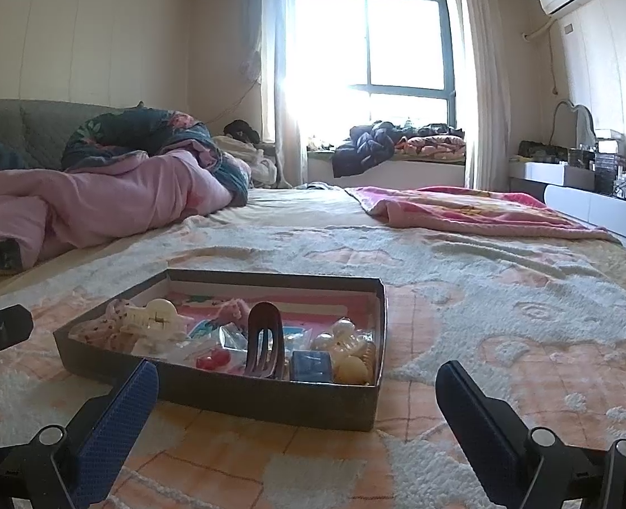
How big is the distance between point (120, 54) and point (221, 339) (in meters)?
2.47

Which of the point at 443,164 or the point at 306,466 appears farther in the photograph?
the point at 443,164

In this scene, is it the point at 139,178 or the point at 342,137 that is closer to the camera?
the point at 139,178

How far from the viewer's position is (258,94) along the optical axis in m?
2.74

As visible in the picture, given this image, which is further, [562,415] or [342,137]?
[342,137]

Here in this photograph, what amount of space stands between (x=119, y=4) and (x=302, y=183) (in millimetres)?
2087

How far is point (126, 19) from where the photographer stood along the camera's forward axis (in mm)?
1792

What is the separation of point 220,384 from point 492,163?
9.766 feet

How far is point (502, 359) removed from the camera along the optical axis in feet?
0.95

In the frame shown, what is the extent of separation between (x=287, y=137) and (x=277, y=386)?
268.5 centimetres

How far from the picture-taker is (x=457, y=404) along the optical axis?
0.09 meters

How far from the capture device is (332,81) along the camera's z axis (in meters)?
3.20

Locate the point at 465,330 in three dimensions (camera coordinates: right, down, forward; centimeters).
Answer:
(17.3, 8.3, 35.7)

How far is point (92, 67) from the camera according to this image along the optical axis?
62.89 inches

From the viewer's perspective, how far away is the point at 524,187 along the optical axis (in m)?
2.45

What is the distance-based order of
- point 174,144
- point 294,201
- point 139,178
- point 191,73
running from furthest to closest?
point 191,73, point 294,201, point 174,144, point 139,178

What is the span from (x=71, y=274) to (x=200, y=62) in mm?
2942

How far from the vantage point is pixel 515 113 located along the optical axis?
8.279 feet

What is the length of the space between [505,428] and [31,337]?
18.44 inches

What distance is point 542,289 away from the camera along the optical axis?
0.45 metres

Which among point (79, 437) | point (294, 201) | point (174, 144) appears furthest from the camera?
point (294, 201)

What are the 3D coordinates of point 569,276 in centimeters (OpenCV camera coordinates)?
(45.7, 3.4, 48.9)

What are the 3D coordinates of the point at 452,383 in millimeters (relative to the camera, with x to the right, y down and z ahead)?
(44, 40, 96)
